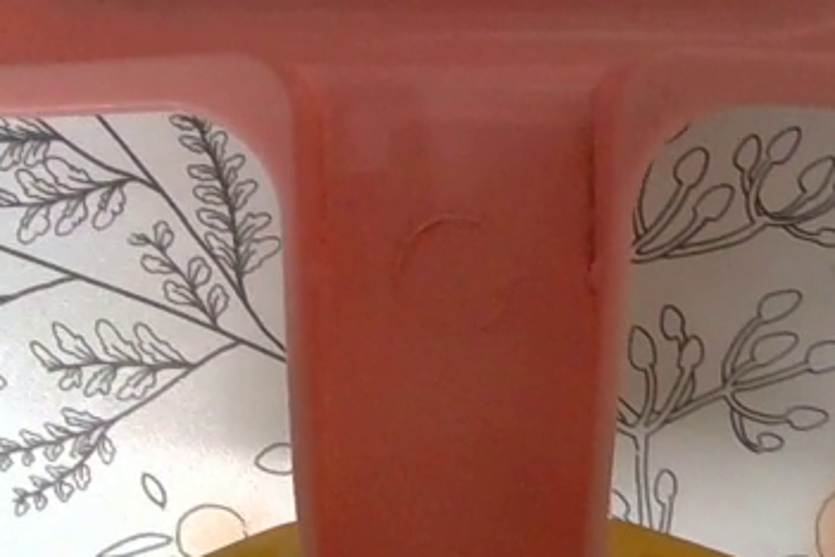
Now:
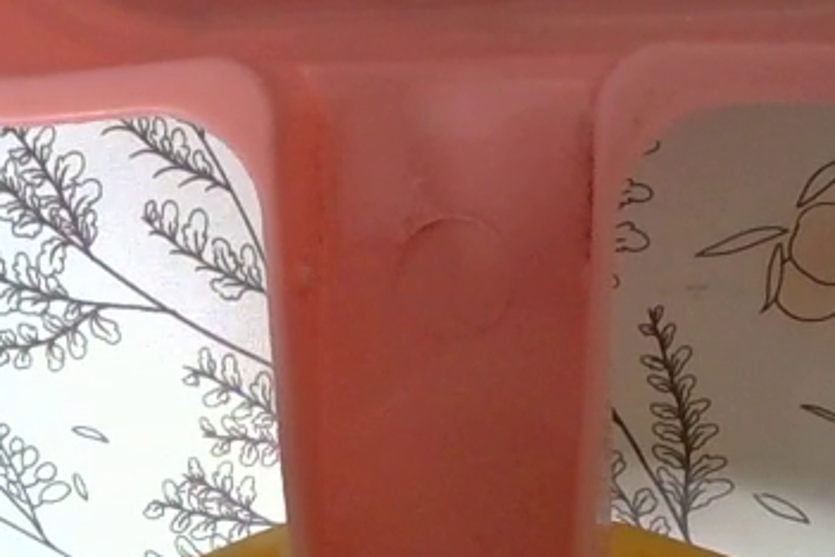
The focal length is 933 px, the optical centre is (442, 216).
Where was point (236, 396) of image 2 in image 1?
out of view
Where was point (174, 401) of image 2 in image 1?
out of view
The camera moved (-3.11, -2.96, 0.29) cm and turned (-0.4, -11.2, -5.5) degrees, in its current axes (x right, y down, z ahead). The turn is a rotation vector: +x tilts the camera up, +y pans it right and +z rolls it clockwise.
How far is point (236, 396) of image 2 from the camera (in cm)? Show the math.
Same point in image 1: out of view, so can't triangulate
Depth by eye ~ 11.4 cm
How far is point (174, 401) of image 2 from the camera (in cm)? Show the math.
Same point in image 1: out of view, so can't triangulate
Depth by eye ~ 11.6 cm
